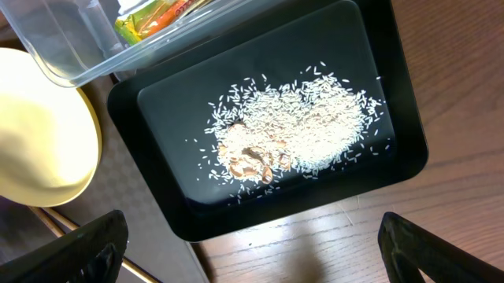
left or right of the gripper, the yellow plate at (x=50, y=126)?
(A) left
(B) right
A
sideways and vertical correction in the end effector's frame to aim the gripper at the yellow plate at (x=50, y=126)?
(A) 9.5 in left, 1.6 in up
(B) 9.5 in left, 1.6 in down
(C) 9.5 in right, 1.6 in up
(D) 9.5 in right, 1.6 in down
B
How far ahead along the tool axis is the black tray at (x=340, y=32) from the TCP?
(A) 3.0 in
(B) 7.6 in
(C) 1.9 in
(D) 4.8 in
B
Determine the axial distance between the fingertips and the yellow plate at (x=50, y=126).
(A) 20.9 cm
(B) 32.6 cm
A
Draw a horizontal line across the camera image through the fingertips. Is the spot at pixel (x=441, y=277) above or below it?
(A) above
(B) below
B
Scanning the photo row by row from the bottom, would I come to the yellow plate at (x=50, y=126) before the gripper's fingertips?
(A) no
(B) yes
A
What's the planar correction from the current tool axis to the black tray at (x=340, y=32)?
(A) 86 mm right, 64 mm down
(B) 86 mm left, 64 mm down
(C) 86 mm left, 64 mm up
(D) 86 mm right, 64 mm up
D
